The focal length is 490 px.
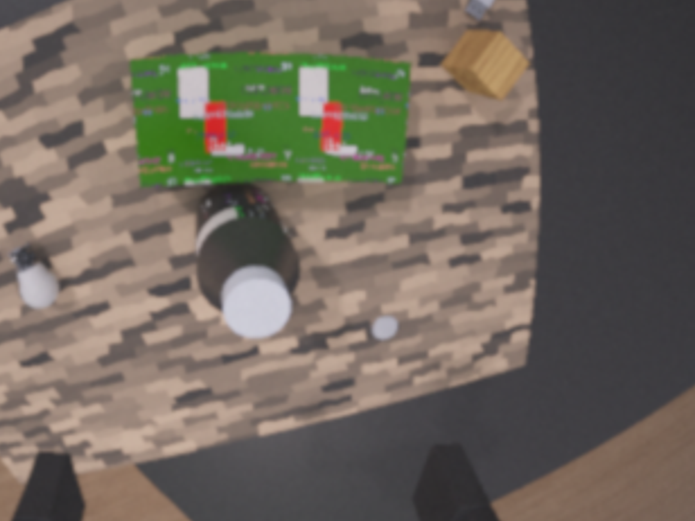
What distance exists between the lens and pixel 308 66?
24.6 cm

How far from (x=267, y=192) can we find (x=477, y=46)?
168 mm

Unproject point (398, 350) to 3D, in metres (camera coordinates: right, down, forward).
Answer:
(0.043, 0.073, 0.403)

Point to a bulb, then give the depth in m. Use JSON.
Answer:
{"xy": [32, 276], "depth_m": 0.269}

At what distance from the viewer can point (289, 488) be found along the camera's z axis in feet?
1.47

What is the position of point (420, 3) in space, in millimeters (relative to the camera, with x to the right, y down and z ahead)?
(56, -168, 294)

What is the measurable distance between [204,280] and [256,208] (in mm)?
51

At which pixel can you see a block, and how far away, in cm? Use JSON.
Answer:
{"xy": [486, 64], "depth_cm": 27.9}

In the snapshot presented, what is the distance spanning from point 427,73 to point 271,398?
0.912 ft

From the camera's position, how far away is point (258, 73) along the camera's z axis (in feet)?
0.79

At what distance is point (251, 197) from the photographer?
279 millimetres

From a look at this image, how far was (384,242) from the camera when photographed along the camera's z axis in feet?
1.17

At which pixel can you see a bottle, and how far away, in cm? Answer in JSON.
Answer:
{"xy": [244, 258], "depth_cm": 22.3}

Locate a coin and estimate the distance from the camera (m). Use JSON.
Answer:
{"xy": [384, 328], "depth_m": 0.387}

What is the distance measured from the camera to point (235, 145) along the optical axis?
0.25m

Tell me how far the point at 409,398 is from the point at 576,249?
0.20 metres

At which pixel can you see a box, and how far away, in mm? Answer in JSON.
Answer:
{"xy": [269, 118], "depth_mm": 252}

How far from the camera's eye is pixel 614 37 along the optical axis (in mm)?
339

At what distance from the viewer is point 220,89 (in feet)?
0.78
